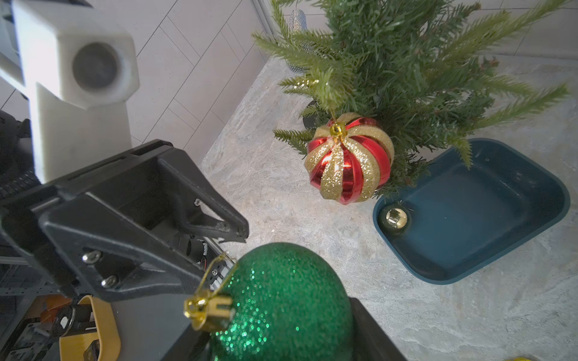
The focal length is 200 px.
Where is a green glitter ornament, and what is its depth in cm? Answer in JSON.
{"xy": [292, 321], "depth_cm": 6.5}
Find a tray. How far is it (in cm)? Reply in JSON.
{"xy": [480, 209], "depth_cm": 37.5}
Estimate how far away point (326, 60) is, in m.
0.188
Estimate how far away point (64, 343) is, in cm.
61.8
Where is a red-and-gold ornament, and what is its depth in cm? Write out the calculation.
Position in the image: (350, 148)
Edge pixels: (320, 126), (376, 189)
Span in pixels = sqrt((376 - 320)**2 + (189 - 126)**2) = 84 px
Physical span ~ 6.7 cm
Distance = focal length * physical span / span in pixels = 200 * 6.7 / 84 = 16.0 cm
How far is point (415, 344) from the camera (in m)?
0.357
